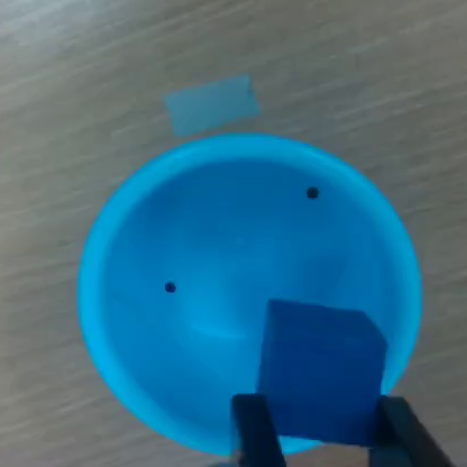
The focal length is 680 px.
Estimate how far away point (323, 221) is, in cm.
26.0
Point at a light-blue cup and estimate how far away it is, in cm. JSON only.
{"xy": [194, 254], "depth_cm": 27.1}
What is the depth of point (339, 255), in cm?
25.2
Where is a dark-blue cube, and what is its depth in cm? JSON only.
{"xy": [320, 374], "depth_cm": 15.6}
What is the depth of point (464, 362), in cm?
28.0
